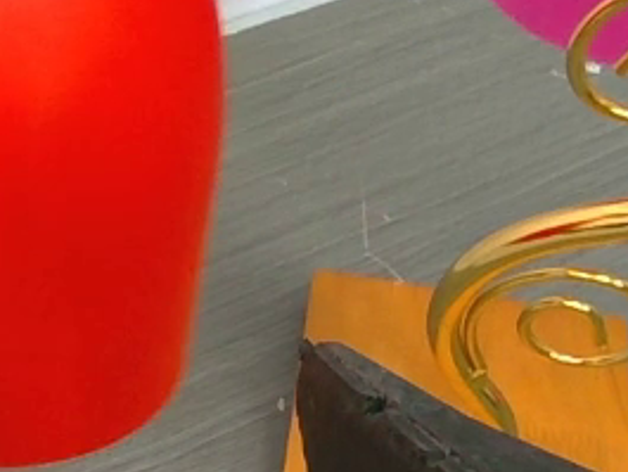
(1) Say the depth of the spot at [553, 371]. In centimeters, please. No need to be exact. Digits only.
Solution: 41
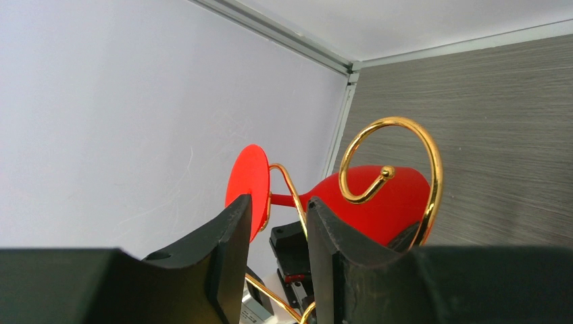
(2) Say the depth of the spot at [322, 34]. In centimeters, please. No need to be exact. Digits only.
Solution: 60
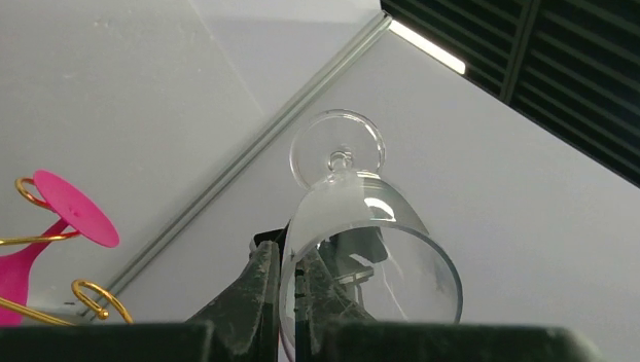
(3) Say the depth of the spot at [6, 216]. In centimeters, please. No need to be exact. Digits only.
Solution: 64
